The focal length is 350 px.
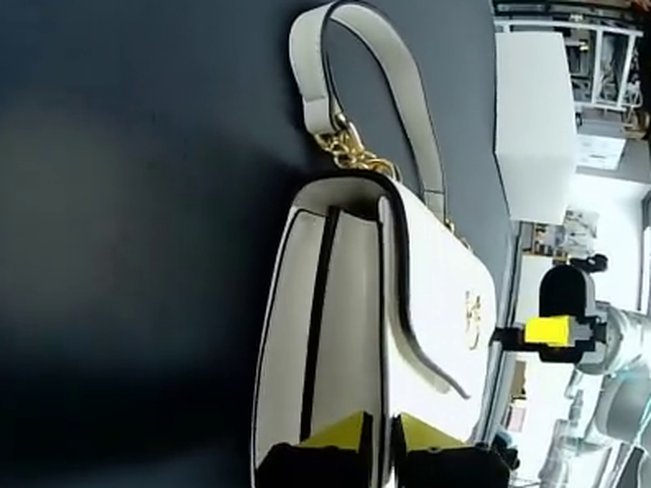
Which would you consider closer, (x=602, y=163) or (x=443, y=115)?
(x=443, y=115)

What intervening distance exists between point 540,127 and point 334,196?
560 millimetres

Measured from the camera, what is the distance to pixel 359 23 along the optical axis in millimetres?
158

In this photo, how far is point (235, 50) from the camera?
0.357 feet

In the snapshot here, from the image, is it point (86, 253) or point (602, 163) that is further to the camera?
point (602, 163)

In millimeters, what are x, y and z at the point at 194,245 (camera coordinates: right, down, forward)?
(-41, 0, 105)

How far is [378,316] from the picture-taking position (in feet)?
0.372

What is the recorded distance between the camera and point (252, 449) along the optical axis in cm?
12.0

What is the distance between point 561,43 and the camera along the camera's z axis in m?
0.518

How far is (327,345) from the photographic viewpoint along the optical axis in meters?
0.119

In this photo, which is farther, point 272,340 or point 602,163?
point 602,163

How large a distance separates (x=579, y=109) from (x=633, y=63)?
1.151m

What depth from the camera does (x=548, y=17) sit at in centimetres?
208.3

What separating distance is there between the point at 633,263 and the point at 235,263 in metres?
6.013

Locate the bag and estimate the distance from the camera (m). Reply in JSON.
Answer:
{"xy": [349, 329], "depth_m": 0.117}

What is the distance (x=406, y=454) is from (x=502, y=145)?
1.937 ft

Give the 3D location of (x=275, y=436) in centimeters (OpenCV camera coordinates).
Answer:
(-2.2, 7.4, 12.0)

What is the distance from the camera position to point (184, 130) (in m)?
0.098
